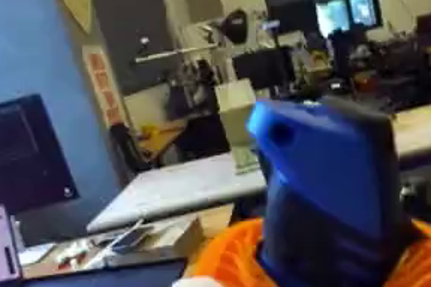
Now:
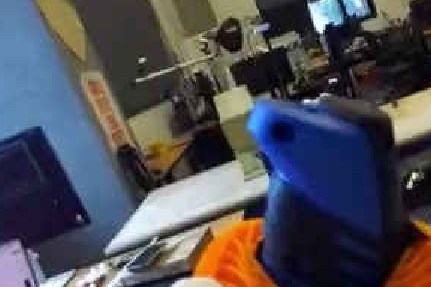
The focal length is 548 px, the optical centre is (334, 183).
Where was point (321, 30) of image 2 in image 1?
[326, 34]
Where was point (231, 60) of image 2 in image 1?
[233, 52]
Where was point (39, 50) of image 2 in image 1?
[45, 17]
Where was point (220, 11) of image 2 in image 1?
[228, 1]
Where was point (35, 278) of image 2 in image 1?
[15, 247]
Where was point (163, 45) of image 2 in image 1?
[167, 28]
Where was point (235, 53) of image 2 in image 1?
[239, 45]
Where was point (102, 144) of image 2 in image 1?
[97, 119]
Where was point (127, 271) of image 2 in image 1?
[111, 250]
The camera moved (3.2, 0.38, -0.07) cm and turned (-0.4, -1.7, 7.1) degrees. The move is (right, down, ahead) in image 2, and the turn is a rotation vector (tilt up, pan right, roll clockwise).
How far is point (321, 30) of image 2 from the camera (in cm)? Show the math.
Match in image 1: (326, 34)
Lens distortion: small
Without the rotation = (326, 34) rotated by (0.4, 1.7, -7.1) degrees = (324, 31)
Disparity in x = 324 − 321 = 3 px, too small to triangulate
Depth ≈ 510.5 cm
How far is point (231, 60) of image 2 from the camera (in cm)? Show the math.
Match in image 1: (233, 52)
Lens distortion: small
Without the rotation = (233, 52) rotated by (0.4, 1.7, -7.1) degrees = (234, 61)
Disparity in x = 234 − 231 = 3 px, too small to triangulate
Depth ≈ 469.7 cm
